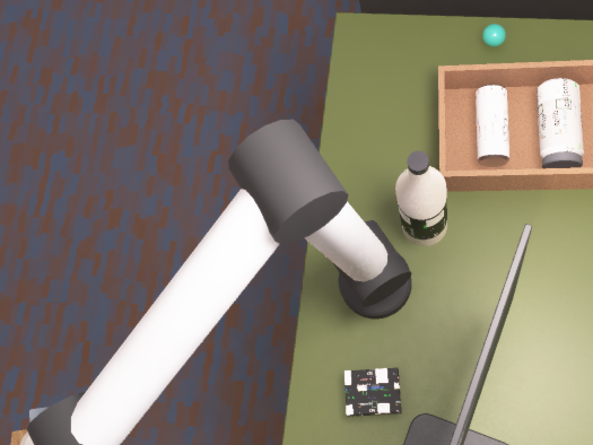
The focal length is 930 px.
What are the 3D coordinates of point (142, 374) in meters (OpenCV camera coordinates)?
(-0.171, 0.169, 1.039)

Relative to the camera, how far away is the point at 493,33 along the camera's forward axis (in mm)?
1614

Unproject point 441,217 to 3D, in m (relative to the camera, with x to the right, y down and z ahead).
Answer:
(0.225, -0.008, 1.447)

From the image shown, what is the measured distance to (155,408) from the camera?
2.33 meters

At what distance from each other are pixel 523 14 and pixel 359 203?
28.97 inches

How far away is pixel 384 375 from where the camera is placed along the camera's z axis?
1480 millimetres

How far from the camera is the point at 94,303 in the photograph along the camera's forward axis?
2444 mm

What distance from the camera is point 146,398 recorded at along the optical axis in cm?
105.6

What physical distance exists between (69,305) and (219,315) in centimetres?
152.0

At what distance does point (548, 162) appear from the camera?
1.51 m

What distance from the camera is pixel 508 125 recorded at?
5.237 feet

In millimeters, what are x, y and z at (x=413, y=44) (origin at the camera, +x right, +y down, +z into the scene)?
(212, -322, 1674)

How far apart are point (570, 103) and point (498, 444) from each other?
0.56 m

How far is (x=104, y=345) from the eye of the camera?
7.892 feet

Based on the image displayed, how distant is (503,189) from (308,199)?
71.0 centimetres

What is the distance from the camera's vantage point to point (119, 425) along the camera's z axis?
1066 mm
